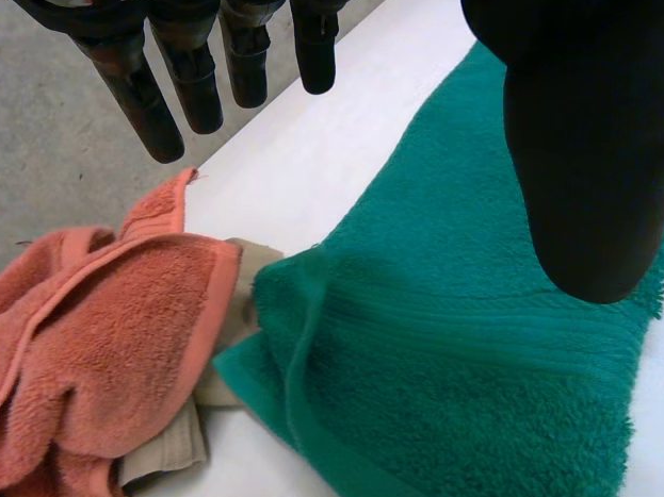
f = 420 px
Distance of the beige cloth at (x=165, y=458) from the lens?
roughly 199 mm
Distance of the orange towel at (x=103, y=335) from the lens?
roughly 193 mm
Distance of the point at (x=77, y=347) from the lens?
roughly 190 mm
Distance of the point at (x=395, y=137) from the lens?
roughly 367 mm
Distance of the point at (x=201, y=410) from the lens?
roughly 248 mm
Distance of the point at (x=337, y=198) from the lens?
roughly 347 mm
